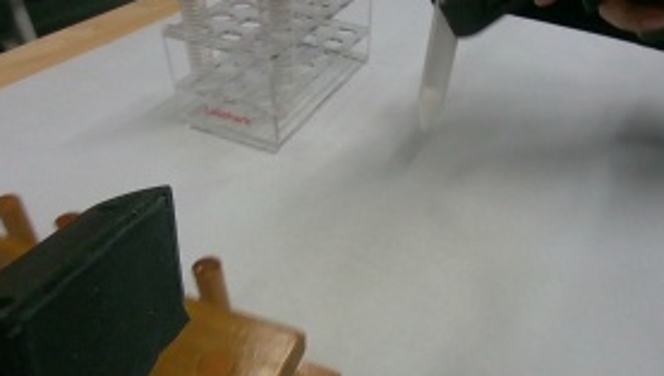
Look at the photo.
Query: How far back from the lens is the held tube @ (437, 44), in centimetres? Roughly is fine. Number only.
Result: 27
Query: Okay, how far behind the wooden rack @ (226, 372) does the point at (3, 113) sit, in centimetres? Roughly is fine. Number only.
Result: 26
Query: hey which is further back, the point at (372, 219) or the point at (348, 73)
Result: point at (348, 73)
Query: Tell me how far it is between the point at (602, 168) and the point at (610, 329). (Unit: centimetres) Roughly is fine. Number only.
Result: 14
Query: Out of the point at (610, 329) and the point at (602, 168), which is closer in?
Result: point at (610, 329)
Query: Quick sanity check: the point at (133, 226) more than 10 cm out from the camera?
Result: no
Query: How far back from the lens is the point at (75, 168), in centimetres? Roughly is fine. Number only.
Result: 35
